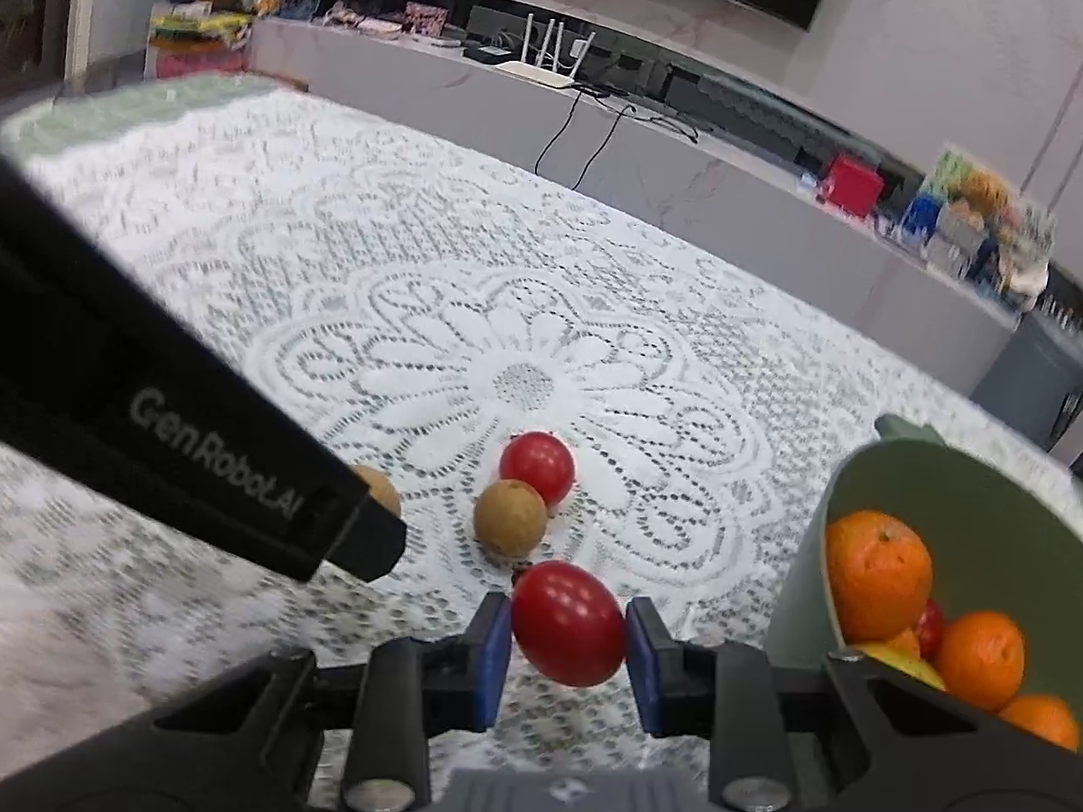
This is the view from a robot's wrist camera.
Would the red tomato located at (568, 618) need a longer hook than the small round brown fruit located at (510, 510) to pull it in to the camera? No.
Is the sign of range_to(the small round brown fruit located at (510, 510)) minus range_to(the red tomato located at (568, 618)) positive or negative? Positive.
